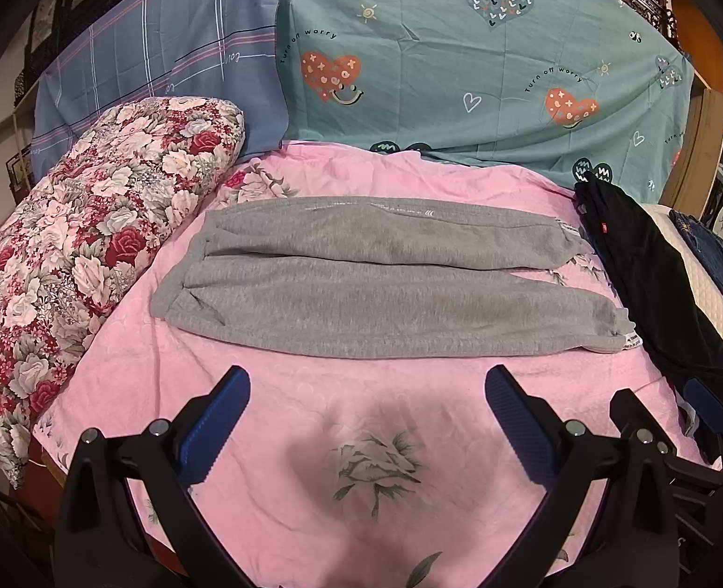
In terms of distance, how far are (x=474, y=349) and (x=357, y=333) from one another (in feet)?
0.44

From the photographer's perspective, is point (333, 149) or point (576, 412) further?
point (333, 149)

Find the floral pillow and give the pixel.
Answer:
(95,231)

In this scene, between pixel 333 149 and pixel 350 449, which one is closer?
pixel 350 449

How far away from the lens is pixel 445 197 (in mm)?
525

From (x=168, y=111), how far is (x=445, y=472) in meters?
0.80

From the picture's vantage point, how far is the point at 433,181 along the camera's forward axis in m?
0.54

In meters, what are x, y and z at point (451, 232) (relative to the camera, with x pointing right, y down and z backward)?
(0.147, -0.100, -0.444)

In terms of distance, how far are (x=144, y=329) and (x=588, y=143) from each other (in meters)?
1.02

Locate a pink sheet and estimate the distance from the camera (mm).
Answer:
[367,456], 222 mm

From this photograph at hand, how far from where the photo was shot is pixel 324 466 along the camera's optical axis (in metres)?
0.21

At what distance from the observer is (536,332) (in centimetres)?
30.5

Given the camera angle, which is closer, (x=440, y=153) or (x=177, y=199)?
(x=177, y=199)

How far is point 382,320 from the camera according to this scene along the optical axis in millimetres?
325

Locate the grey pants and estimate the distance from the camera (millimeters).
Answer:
(390, 278), 364 millimeters

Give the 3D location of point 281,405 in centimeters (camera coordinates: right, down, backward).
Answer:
(-7.9, 11.0, -26.0)

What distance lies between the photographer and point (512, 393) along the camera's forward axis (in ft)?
0.29

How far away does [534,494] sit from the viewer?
0.18 metres

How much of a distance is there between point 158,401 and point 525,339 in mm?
428

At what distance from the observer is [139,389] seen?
245 millimetres

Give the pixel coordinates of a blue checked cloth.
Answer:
(156,48)
